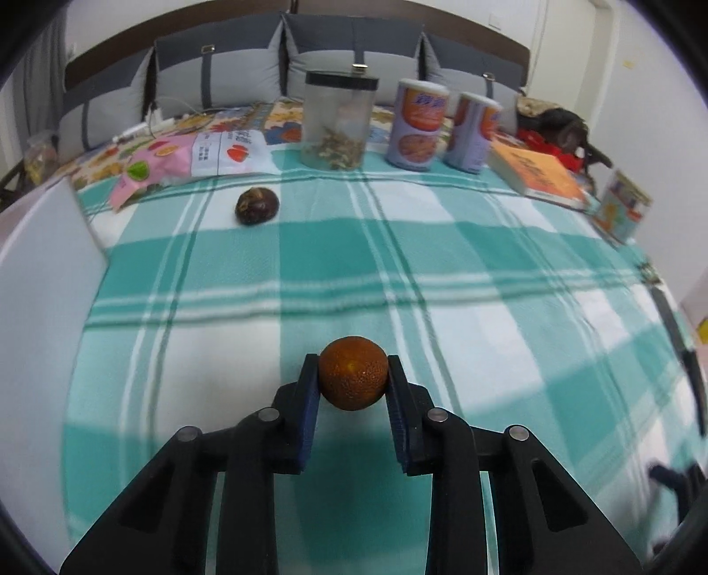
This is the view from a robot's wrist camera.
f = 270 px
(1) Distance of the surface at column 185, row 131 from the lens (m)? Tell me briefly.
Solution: The camera sees the surface at column 185, row 131 at a depth of 0.63 m.
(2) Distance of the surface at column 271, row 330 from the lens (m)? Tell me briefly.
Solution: The camera sees the surface at column 271, row 330 at a depth of 0.16 m.
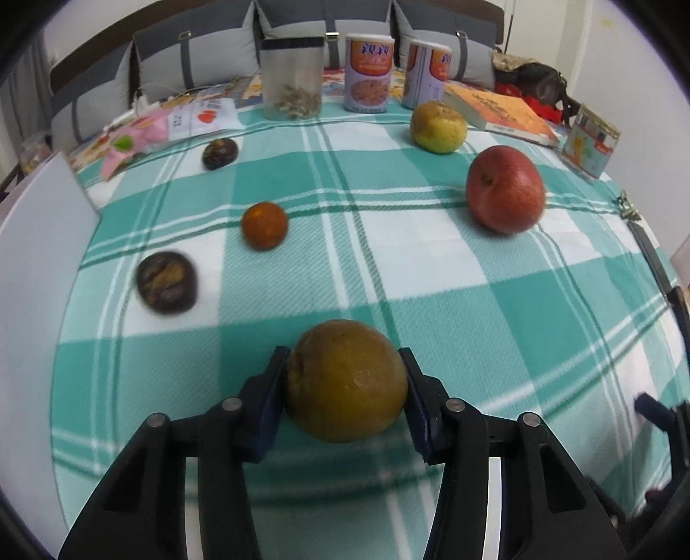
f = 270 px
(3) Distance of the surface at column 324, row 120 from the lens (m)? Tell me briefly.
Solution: The camera sees the surface at column 324, row 120 at a depth of 0.30 m.
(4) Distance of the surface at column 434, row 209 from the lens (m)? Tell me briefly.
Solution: The camera sees the surface at column 434, row 209 at a depth of 0.20 m.
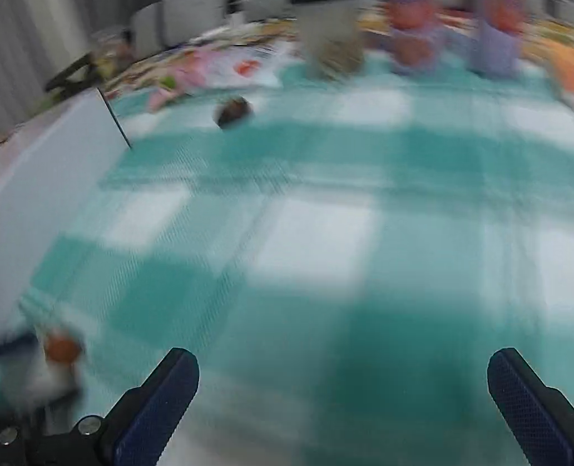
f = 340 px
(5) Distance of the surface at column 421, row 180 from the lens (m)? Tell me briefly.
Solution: The camera sees the surface at column 421, row 180 at a depth of 0.23 m.
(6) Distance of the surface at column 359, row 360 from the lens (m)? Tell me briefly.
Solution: The camera sees the surface at column 359, row 360 at a depth of 0.16 m.
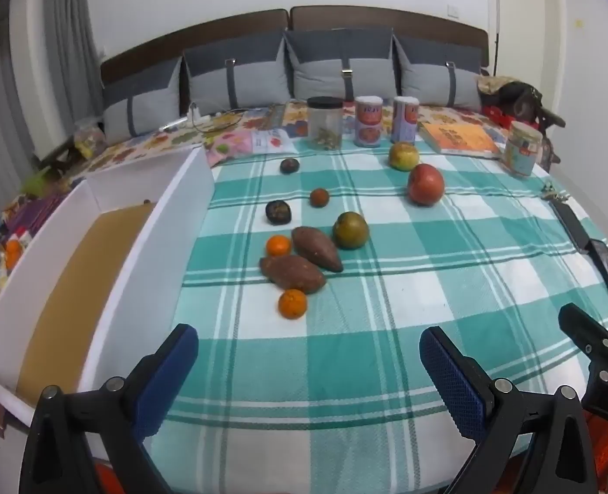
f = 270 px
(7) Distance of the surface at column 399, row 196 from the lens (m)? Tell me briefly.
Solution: The camera sees the surface at column 399, row 196 at a depth of 0.45 m.
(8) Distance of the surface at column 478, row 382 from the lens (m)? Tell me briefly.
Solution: The camera sees the surface at column 478, row 382 at a depth of 0.07 m.
